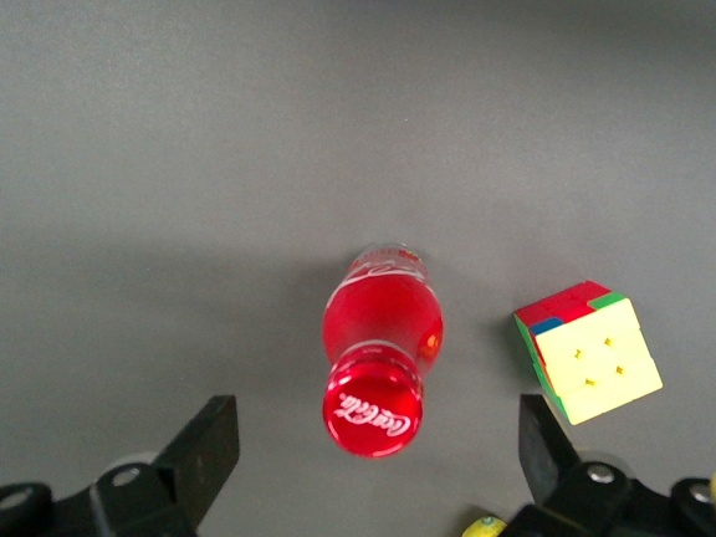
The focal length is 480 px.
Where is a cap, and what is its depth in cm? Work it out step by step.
Pixel: (374, 390)
Opposite edges: (372, 346), (372, 456)
Size in the image = 456 - 346 = 110 px
True size: about 2.8 cm
Depth = focal length * true size / size in the image = 480 * 2.8 / 110 = 12.2 cm
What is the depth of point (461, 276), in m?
0.287
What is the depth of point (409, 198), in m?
0.281
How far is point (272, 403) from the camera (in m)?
0.294
